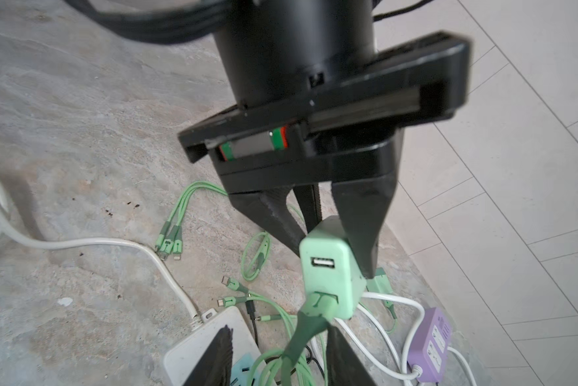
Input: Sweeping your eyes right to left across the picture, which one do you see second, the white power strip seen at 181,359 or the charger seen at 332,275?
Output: The white power strip.
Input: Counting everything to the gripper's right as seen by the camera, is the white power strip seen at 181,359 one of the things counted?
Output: No.
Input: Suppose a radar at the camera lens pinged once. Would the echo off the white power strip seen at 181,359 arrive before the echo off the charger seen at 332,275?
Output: No.
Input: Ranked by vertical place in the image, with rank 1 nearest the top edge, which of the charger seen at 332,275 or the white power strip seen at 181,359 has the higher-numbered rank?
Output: The white power strip.
